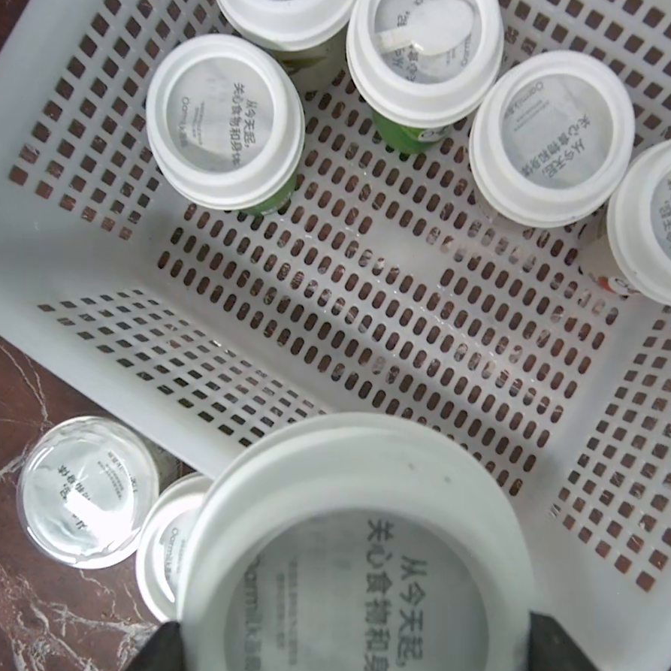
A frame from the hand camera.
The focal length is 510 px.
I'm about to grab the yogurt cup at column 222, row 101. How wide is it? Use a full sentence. The physical width of the yogurt cup at column 222, row 101 comes out to 0.07 m.
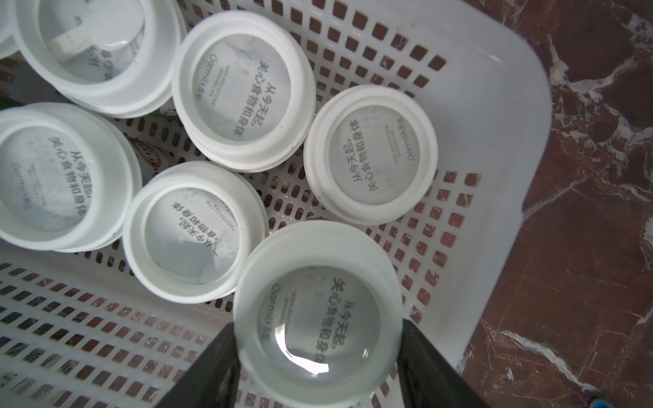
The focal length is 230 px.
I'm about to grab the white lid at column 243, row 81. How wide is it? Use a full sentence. The physical width of the white lid at column 243, row 81 comes out to 0.07 m.
